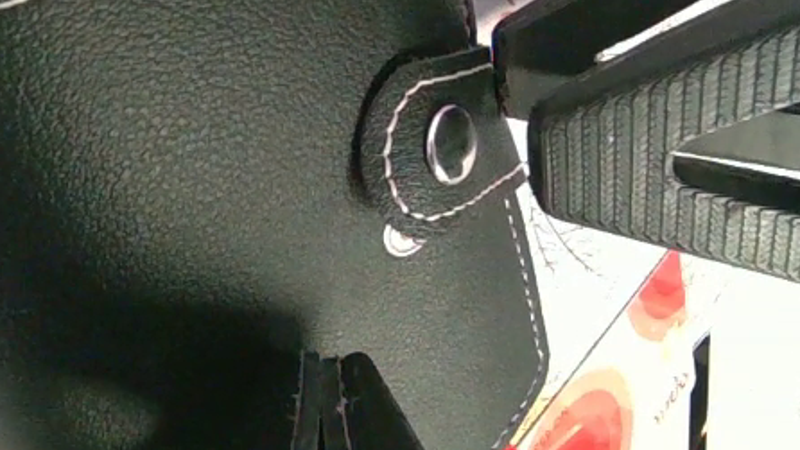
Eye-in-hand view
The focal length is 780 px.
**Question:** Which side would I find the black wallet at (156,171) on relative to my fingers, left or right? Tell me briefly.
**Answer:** Relative to my fingers, the black wallet at (156,171) is on my left.

